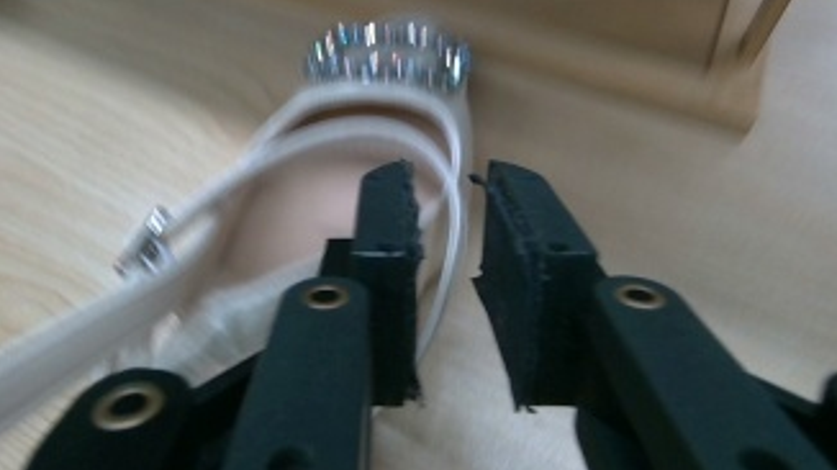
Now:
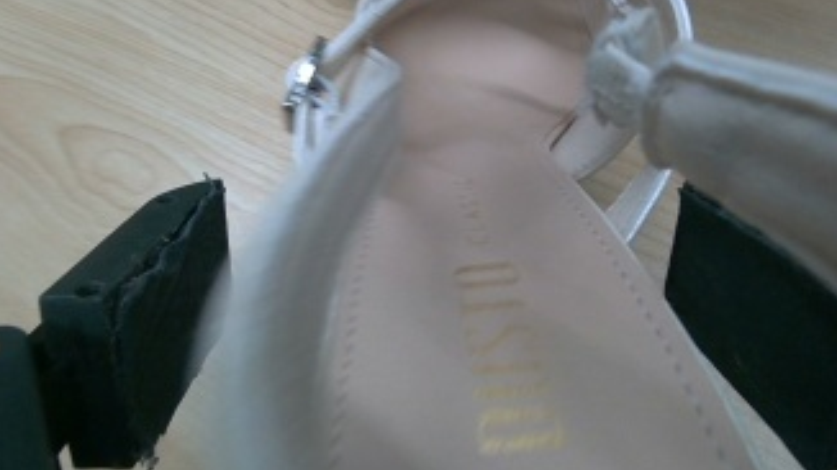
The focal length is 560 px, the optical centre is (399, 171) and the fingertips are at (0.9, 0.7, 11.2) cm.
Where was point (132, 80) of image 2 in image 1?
[40, 224]
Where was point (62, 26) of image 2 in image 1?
out of view
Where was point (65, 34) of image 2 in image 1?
out of view
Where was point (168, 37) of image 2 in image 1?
[76, 176]
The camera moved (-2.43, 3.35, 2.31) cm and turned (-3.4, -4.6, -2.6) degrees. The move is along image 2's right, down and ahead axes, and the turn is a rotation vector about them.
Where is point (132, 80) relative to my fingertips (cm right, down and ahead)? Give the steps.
Same point in image 1: (40, 224)
Lens distortion: small
With the camera's turn undone = (40, 224) rotated by (3.4, 4.6, 2.6) degrees = (100, 174)
Shift in y = 174 - 80 = 94 px
Pixels from centre = 174 - 171 = 3 px
Depth = (focal length × move down - pixels from centre × move ahead) / shift = (560 × 3.35 - 3 × 2.31) / 94 = (1876 - 6.93) / 94 = 1869.07 / 94 = 19.9 cm
Right of the camera = (x - centre x) × depth / focal length = (132 - 399) × 19.9 / 560 = -9.5 cm
Down from the camera = (y - centre y) × depth / focal length = (80 - 171) × 19.9 / 560 = -3.2 cm
From the fingertips = (right, down, depth) - fingertips = (-9.5, -3.2, 19.9) - (0.9, 0.7, 11.2) = (-10.4, -3.9, 8.7) cm
Is that point where the fingertips would close? no
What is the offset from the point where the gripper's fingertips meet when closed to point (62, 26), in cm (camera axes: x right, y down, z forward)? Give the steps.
Same point in image 1: out of view, so can't triangulate
Depth by eye ≈ 21.8 cm
Right of the camera = (x - centre x) × depth / focal length = (62 - 399) × 21.8 / 560 = -13.1 cm
Down from the camera = (y - centre y) × depth / focal length = (26 - 171) × 21.8 / 560 = -5.6 cm
From the fingertips = (right, down, depth) - fingertips = (-13.1, -5.6, 21.8) - (0.9, 0.7, 11.2) = (-14.0, -6.3, 10.6) cm
Is that point where the fingertips would close? no
